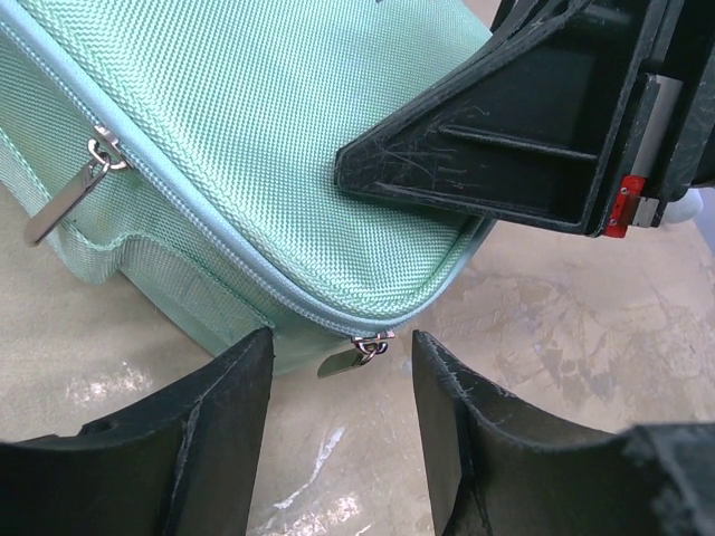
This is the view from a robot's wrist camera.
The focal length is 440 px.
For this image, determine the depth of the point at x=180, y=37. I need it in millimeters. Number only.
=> 129
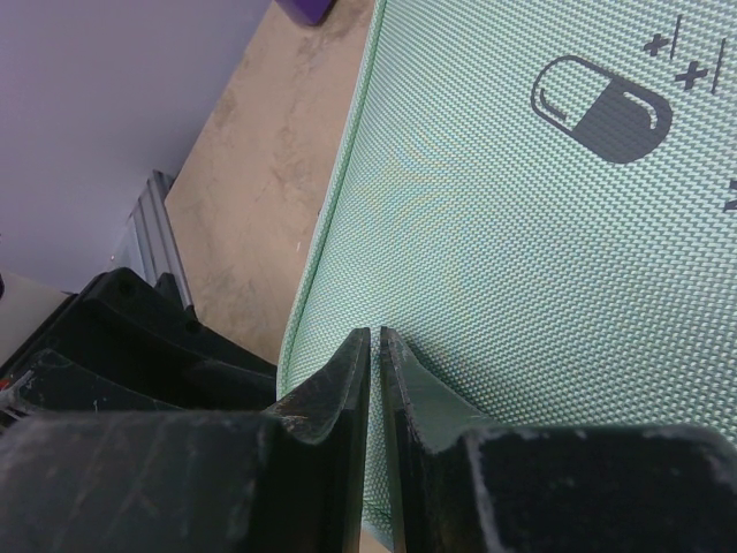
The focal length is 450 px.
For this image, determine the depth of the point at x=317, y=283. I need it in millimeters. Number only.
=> 175
